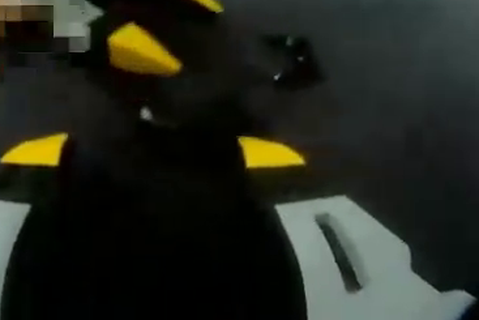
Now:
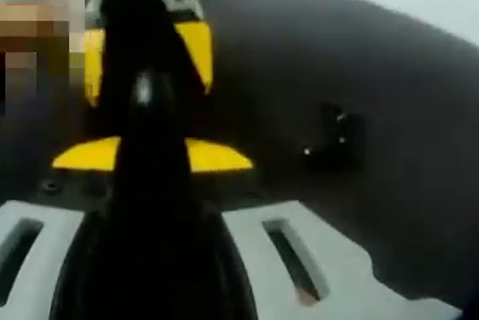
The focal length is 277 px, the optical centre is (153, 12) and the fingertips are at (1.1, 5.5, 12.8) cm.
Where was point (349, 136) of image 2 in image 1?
[306, 54]
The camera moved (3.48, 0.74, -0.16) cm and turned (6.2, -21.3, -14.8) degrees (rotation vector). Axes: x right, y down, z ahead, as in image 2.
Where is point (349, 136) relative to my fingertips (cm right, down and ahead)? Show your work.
Same point in image 1: (306, 54)
Lens distortion: too large to triangulate
Depth by eye ≈ 12.9 cm
Right of the camera ≈ 12.4 cm
Down from the camera ≈ 7.8 cm
Offset = (right, down, depth) − fingertips = (12.4, 7.8, 12.9) − (1.1, 5.5, 12.8) = (11.3, 2.3, 0.1) cm
Between the fingers? no
